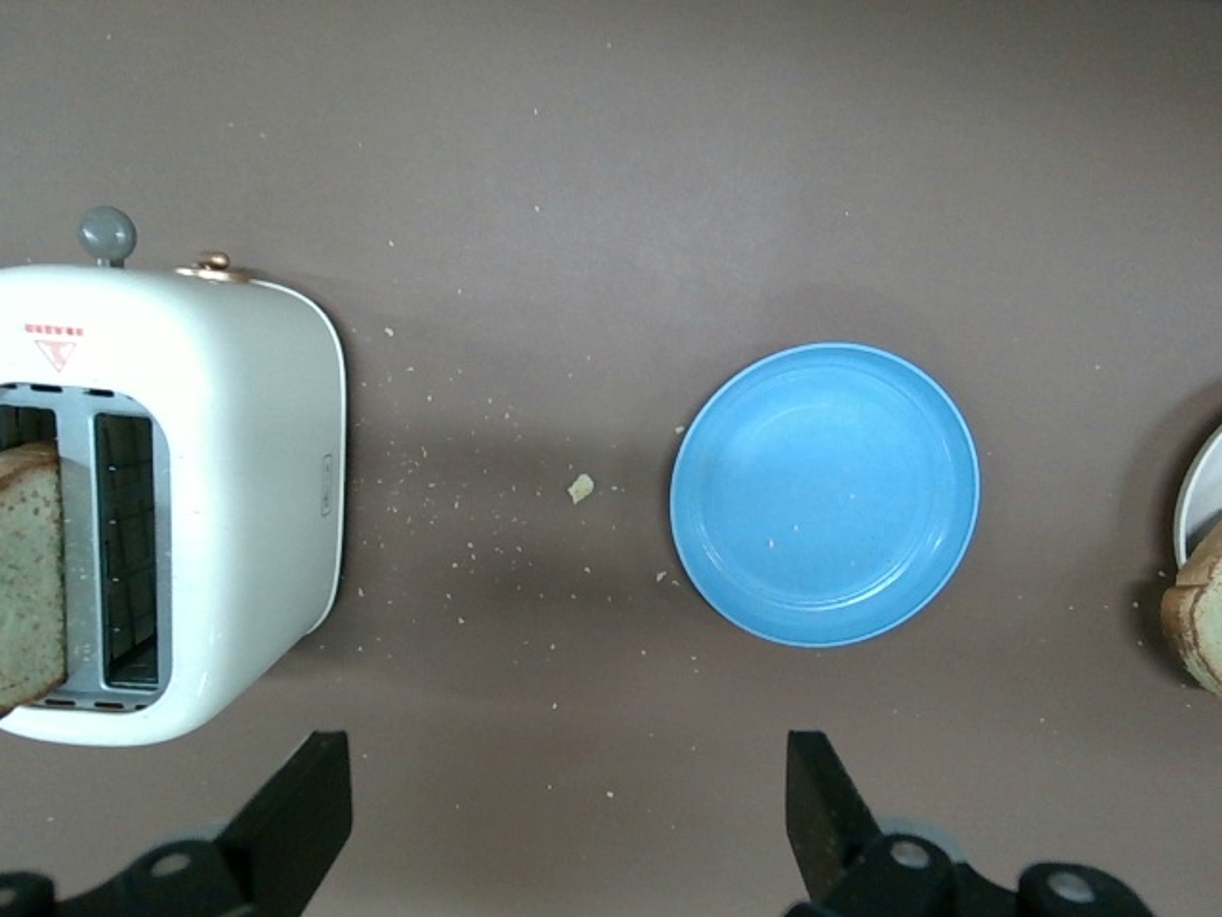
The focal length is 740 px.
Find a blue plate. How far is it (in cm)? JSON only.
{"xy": [825, 486], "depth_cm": 48.6}
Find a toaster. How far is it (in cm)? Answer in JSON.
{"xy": [188, 392], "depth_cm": 31.5}
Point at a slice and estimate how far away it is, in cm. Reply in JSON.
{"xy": [31, 511], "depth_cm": 31.2}
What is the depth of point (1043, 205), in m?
0.463
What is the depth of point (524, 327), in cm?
47.1
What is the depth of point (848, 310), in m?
0.473
